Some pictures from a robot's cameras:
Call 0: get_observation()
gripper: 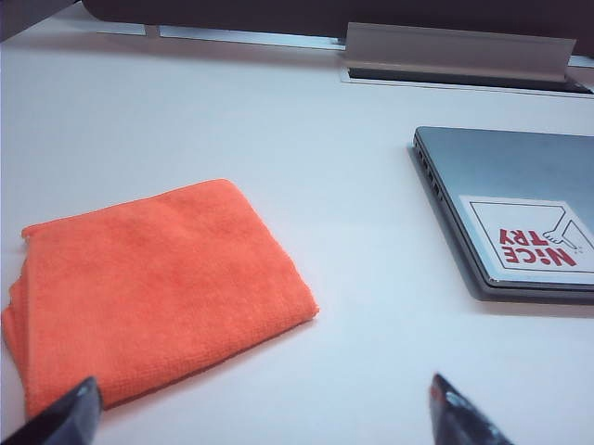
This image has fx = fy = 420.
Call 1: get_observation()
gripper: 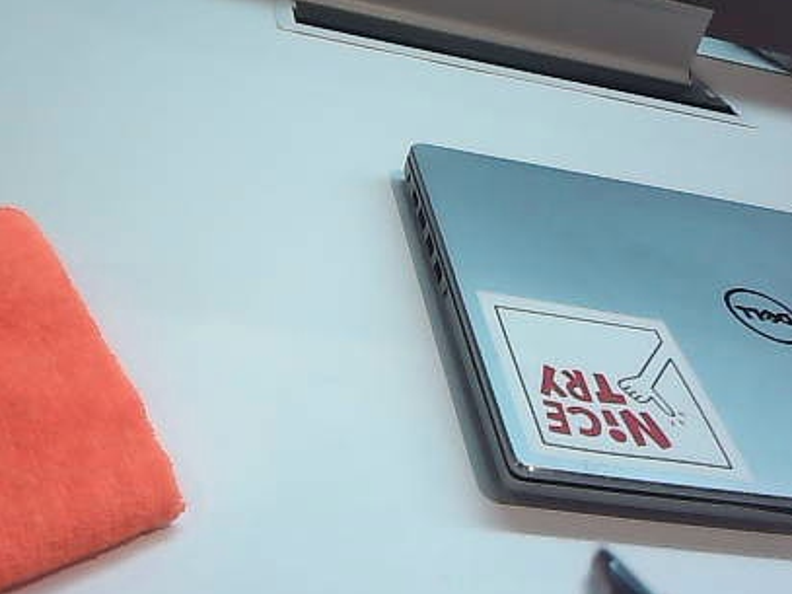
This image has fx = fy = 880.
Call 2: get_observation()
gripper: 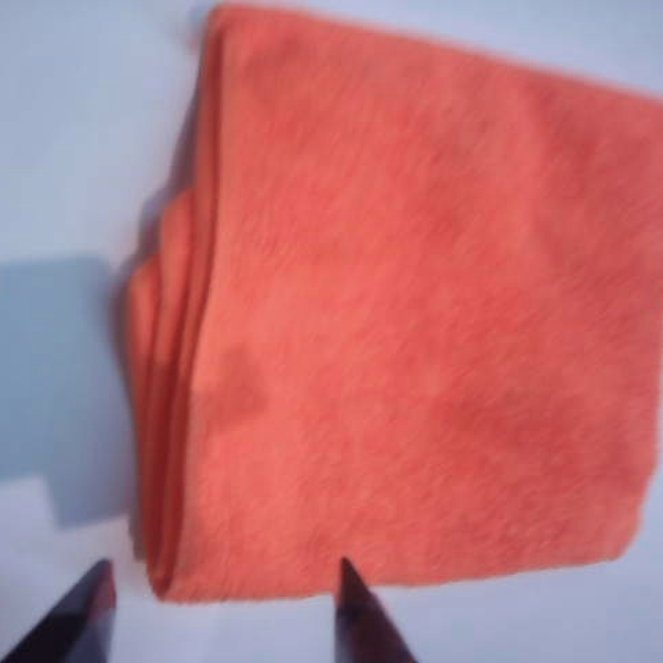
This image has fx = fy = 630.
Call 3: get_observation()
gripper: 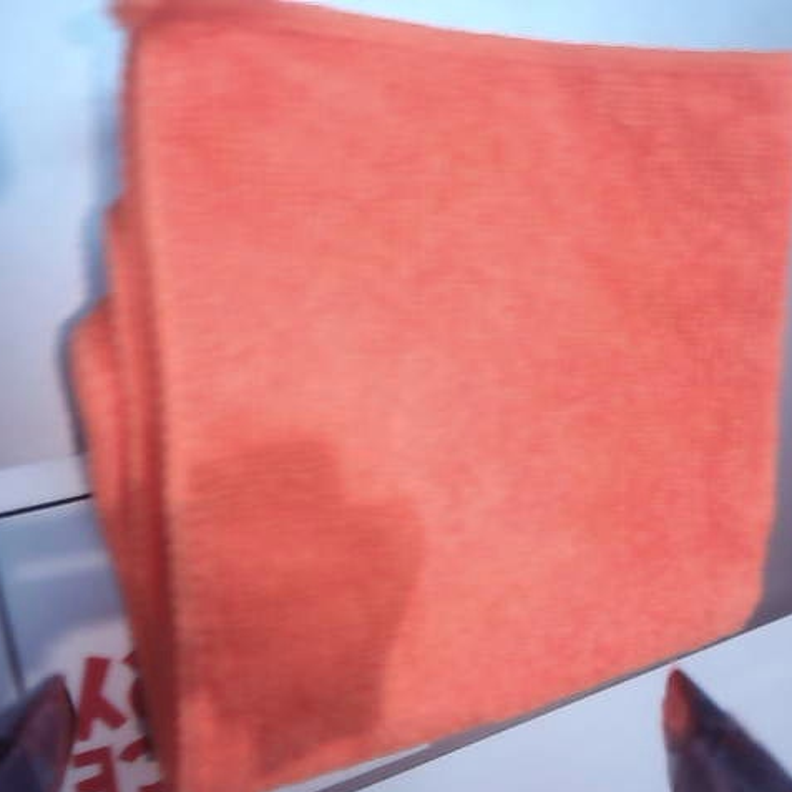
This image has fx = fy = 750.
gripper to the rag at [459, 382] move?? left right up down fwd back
The TCP reaches the rag at [459, 382] after a tool-frame translation of 13 millimetres to the right, 4 millimetres up and 79 millimetres forward.
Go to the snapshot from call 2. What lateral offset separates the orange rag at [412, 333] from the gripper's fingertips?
The side-to-side move that centers the gripper on the orange rag at [412, 333] is 44 millimetres to the right.
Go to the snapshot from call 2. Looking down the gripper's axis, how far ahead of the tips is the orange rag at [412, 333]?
Ignoring sideways offset, the orange rag at [412, 333] is ahead of the fingertips along the approach axis by 90 millimetres.
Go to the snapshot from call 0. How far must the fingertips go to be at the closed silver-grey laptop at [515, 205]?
The gap between the jaw tips and the closed silver-grey laptop at [515, 205] is about 311 millimetres.
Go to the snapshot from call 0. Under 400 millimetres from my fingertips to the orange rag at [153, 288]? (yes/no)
Yes
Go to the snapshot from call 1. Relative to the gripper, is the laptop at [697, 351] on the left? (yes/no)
No
